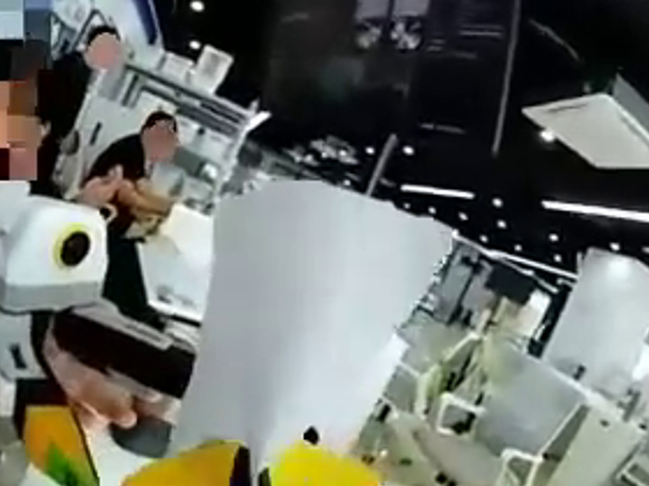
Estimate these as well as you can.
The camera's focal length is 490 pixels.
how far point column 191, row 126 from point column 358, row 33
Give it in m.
4.2 m
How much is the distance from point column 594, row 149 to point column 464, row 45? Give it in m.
3.2 m
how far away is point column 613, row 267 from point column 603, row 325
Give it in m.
0.8 m
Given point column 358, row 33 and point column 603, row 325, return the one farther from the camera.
point column 603, row 325
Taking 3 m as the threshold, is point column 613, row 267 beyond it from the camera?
yes
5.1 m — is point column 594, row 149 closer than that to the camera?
yes
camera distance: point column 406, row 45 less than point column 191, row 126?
yes
